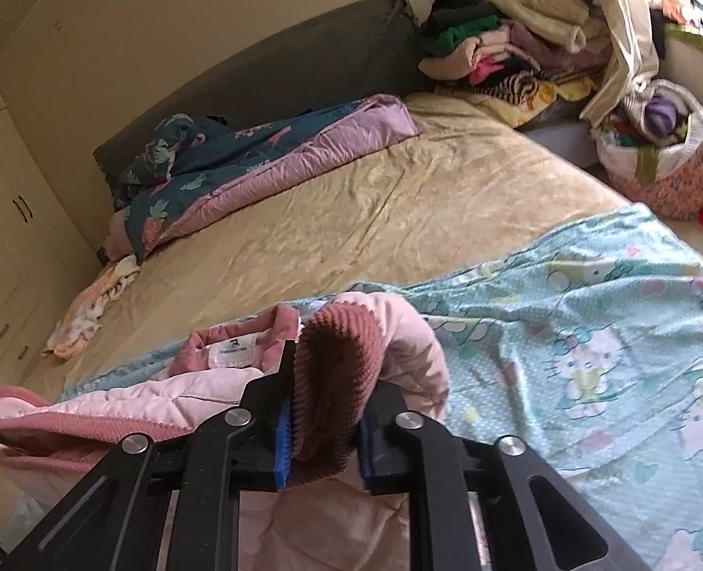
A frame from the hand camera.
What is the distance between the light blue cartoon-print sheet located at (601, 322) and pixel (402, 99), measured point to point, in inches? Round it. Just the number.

61

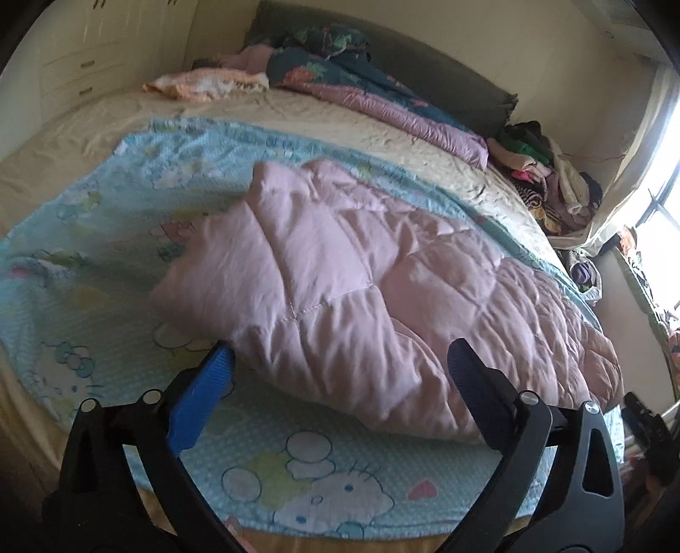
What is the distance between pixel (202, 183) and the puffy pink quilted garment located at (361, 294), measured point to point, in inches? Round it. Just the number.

13

